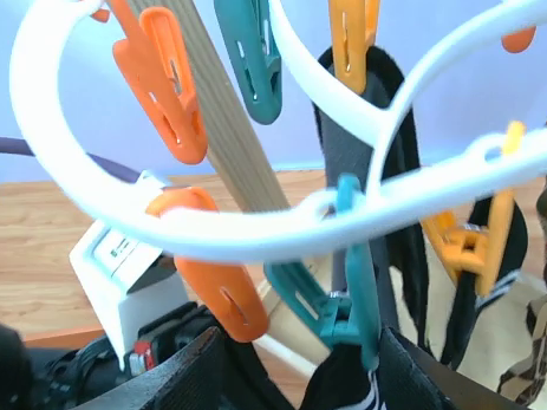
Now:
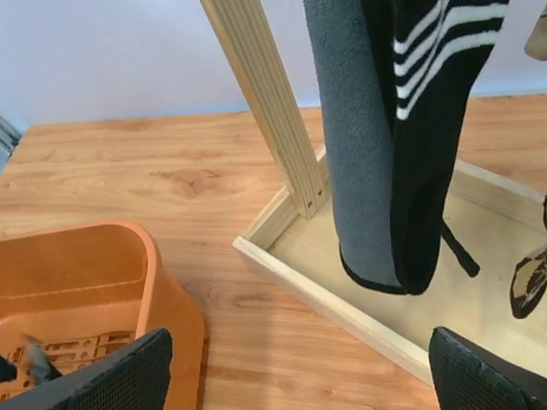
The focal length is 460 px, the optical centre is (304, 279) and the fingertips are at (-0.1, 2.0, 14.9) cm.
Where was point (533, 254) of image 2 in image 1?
[517, 368]
